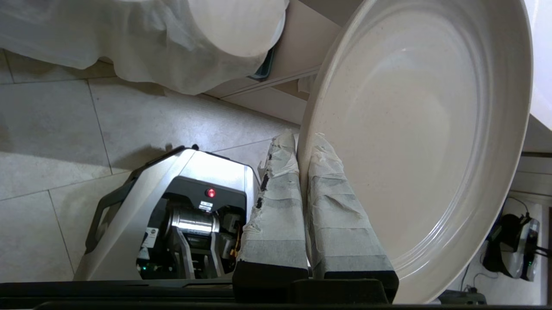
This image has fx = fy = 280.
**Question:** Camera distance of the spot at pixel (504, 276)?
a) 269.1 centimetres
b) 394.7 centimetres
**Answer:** a

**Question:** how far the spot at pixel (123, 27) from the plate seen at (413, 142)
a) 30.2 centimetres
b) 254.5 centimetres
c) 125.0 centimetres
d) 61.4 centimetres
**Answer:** d

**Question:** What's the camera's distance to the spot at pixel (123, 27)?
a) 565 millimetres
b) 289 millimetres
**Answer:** a

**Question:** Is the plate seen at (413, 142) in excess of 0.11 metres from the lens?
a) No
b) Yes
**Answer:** b

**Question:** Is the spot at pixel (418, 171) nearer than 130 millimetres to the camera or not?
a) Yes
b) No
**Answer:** b

